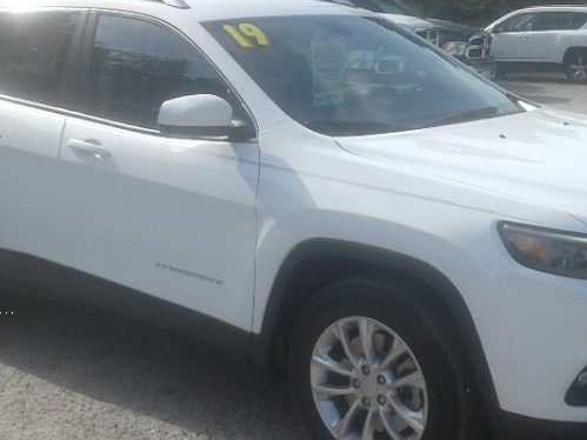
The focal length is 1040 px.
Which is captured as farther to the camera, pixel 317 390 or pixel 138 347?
pixel 138 347

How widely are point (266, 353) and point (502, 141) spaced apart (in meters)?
1.23

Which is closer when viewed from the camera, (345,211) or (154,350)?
(345,211)

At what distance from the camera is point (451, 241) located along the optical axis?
339cm

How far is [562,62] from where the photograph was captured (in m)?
22.4

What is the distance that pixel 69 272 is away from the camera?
4.66 m

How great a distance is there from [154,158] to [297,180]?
73 cm

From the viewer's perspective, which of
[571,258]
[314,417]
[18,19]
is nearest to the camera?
[571,258]

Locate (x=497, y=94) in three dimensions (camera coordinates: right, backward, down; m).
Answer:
(0.99, -5.00, -0.61)

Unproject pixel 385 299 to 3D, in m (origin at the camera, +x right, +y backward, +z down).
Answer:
(0.31, -3.55, 0.27)

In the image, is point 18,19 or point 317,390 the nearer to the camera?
point 317,390

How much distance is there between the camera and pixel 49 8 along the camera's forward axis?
16.4 ft

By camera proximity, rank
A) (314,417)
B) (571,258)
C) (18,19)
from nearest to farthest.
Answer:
(571,258)
(314,417)
(18,19)

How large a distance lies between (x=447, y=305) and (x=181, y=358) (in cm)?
203

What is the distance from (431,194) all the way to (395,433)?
33.3 inches

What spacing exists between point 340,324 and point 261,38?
140 cm

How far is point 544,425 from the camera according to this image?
334 centimetres

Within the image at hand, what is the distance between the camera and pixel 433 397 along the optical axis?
138 inches

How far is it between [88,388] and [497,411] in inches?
82.6

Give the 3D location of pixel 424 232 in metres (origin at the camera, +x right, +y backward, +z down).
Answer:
(0.43, -3.45, 0.04)

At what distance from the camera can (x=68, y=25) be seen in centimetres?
487

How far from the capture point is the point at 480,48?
55.7 feet

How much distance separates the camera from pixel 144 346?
17.5 ft
